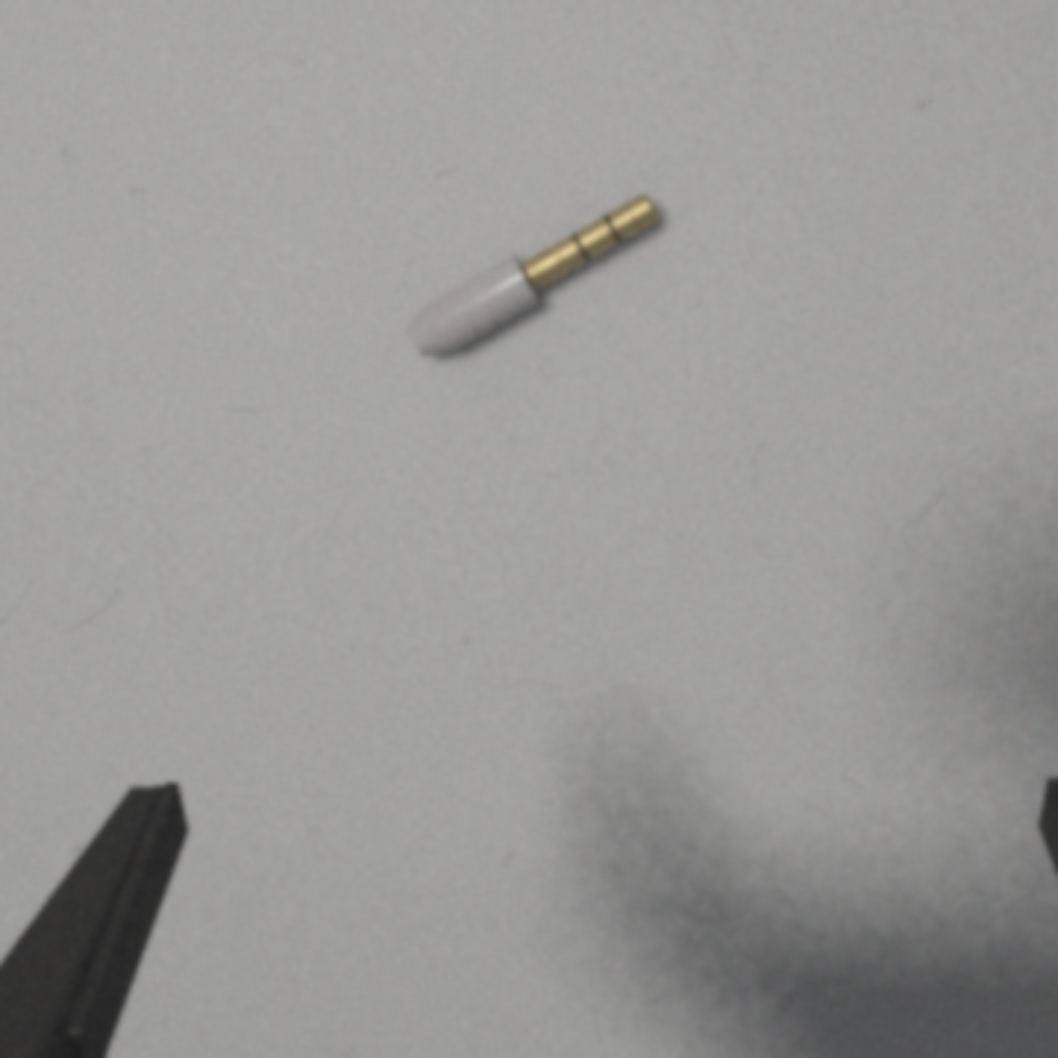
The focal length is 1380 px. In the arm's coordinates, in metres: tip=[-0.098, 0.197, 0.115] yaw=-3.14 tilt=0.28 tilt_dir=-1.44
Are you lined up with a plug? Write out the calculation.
Plug: pixel (518, 280)
Going straight down, the gripper lands at: (631, 484)
Error right in the image: about -0.023 m
Error up in the image: about 0.045 m
Image right, in the arm's axes = (cos(yaw), sin(yaw)) = (cos(-3.14), sin(-3.14)) = (-1.000, -0.002)
Image up, in the arm's axes = (-sin(yaw), cos(yaw)) = (0.002, -1.000)
Move = error right * image right + error up * image up = -0.023 * (-1.000, -0.002) + 0.045 * (0.002, -1.000) = (0.023, -0.045) m
Target = tip + move = (-0.098, 0.197) + (0.023, -0.045) = (-0.075, 0.152) m
Length of the move = sqrt(0.023^2 + (-0.045)^2) = 0.051 m
Lined up (within 0.02 m)? 0.051 >= 0.02, so no
